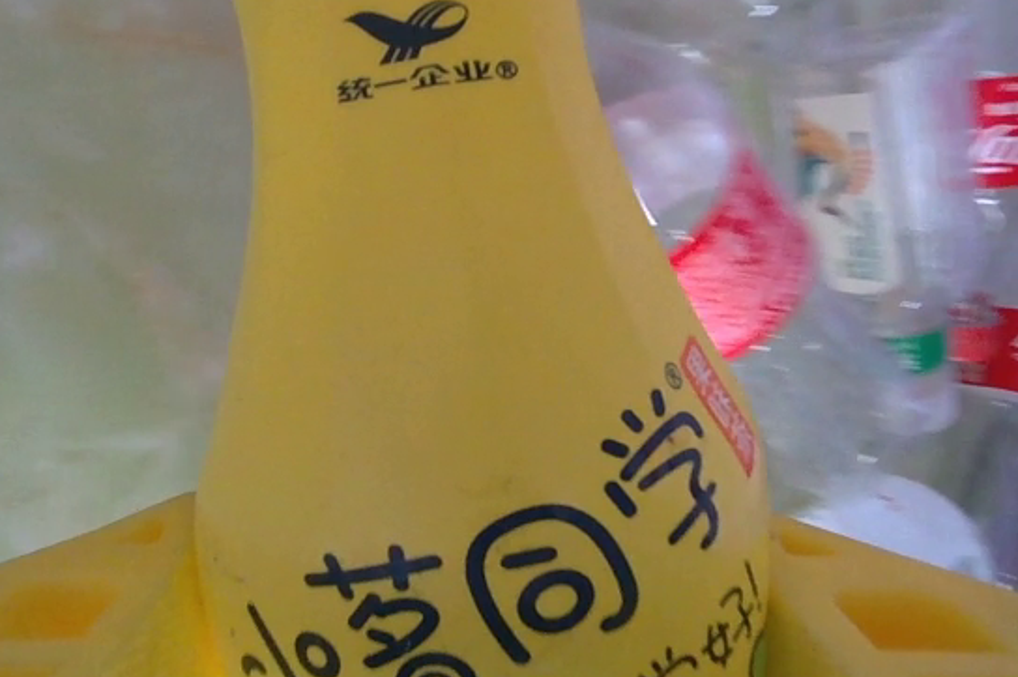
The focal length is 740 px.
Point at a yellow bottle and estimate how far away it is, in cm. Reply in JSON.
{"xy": [481, 504], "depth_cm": 5.8}
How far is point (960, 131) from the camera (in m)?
0.263
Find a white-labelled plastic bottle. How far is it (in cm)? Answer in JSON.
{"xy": [831, 393], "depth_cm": 33.5}
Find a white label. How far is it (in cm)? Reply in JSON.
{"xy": [844, 186], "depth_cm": 26.1}
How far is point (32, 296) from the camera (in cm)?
13.7
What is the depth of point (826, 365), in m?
0.329
